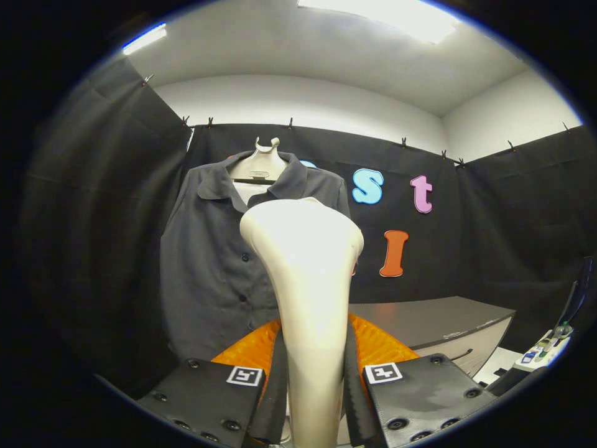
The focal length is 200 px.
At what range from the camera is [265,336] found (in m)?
0.10

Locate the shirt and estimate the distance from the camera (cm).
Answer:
(211,261), 40.8 cm

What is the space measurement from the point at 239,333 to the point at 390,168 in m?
1.35

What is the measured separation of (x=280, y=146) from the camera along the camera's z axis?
1231 mm

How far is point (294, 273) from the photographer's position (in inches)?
4.58

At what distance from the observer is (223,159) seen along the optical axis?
1199mm

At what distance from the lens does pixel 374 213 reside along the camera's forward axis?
1.17 m

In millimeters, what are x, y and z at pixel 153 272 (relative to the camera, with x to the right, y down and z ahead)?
(-791, 286, 868)

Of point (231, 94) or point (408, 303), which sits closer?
point (408, 303)

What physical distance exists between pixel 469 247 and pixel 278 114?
7.508 ft

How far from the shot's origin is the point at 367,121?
6.545ft

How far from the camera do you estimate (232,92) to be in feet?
6.39

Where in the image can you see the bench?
[441, 317]

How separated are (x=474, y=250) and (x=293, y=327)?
1.55 m

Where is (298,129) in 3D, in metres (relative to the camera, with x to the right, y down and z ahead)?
(-0.015, -0.750, 1.276)

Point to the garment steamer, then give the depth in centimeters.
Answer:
(304, 261), 12.0 centimeters

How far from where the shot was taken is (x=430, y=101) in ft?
6.32

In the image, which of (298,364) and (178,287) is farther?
(178,287)

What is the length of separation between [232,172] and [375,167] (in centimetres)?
104.3

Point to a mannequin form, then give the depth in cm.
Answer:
[260, 163], 49.4 cm

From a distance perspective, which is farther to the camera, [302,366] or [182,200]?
[182,200]
